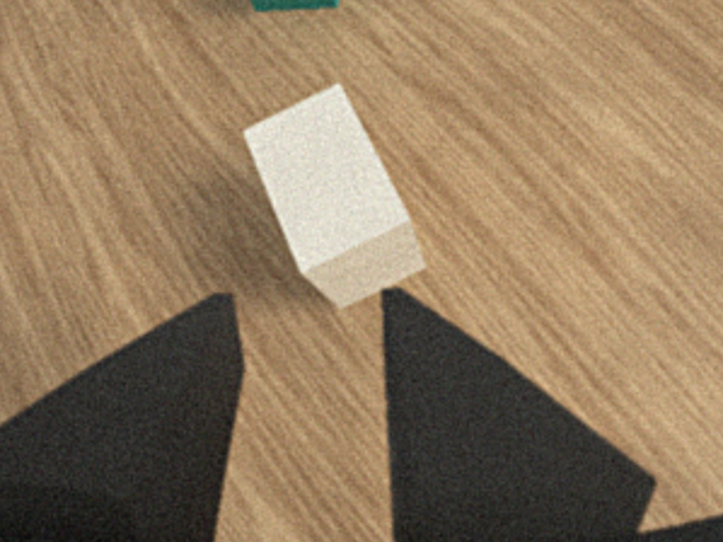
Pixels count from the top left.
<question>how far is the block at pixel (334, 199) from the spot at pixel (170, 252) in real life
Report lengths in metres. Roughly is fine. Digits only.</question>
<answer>0.10</answer>
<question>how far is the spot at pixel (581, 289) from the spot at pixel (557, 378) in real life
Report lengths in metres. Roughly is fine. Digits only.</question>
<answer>0.03</answer>
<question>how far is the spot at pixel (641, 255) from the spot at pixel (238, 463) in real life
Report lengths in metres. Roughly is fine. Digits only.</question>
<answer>0.17</answer>
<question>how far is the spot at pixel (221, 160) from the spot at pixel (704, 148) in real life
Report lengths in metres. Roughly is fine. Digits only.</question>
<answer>0.21</answer>
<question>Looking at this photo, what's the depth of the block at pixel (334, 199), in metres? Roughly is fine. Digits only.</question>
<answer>0.18</answer>
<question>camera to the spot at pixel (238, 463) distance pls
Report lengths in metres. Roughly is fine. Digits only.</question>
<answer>0.22</answer>
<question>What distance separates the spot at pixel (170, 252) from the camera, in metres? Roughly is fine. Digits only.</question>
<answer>0.25</answer>
